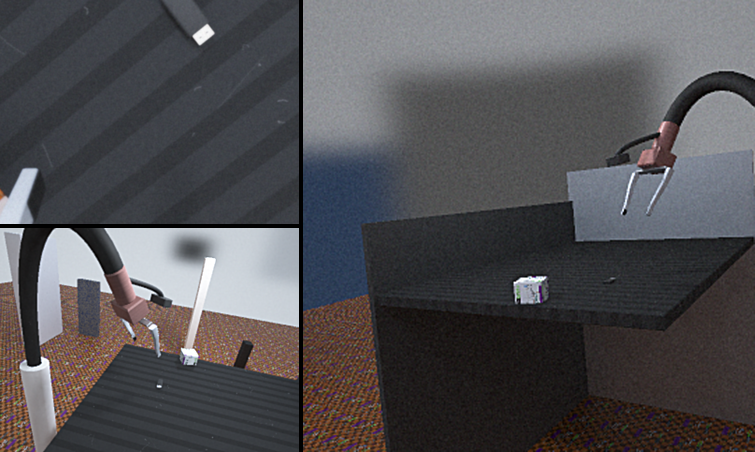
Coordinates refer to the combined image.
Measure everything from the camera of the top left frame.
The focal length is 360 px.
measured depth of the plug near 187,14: 27.6 cm
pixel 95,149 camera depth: 29.9 cm
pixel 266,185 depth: 30.0 cm
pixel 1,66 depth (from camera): 29.1 cm
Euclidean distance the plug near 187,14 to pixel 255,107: 9.3 cm
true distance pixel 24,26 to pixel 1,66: 3.8 cm
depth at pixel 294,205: 30.2 cm
